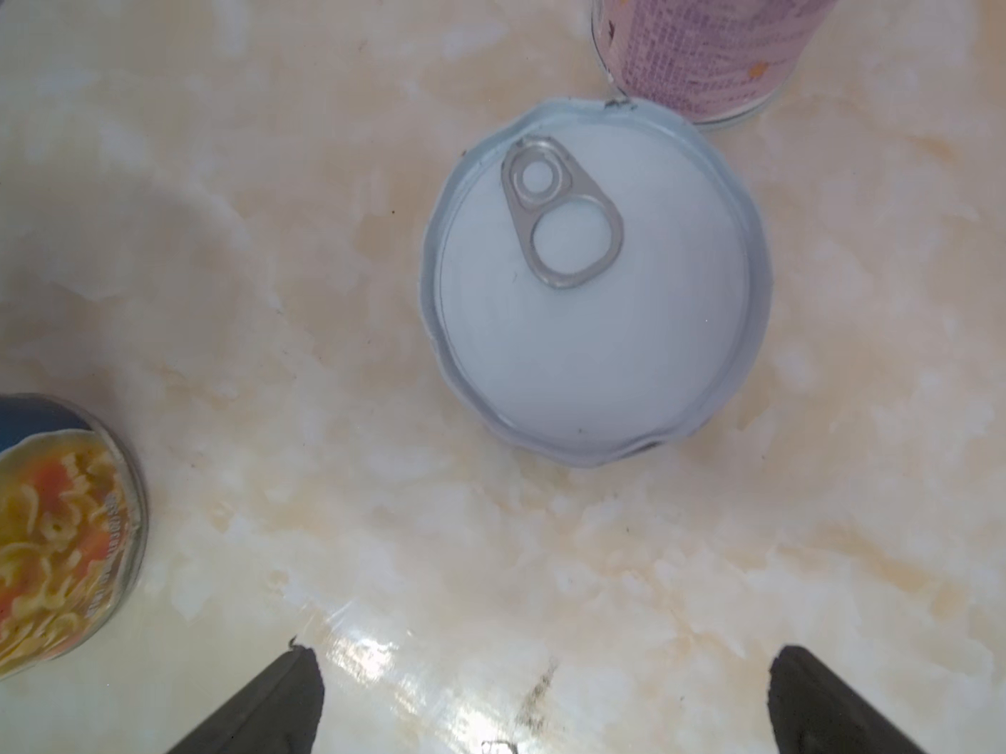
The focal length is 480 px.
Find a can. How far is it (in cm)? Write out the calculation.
Pixel: (594, 296)
Endpoints: (536, 107), (652, 447)
Size in pixels = √((652 - 536)² + (447 - 107)²) = 359 px
True size ≈ 7.4 cm
Distance = focal length · true size / size in pixels = 480 · 7.4 / 359 = 9.9 cm
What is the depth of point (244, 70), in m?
0.170
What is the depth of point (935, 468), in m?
0.159
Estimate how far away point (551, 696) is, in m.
0.158
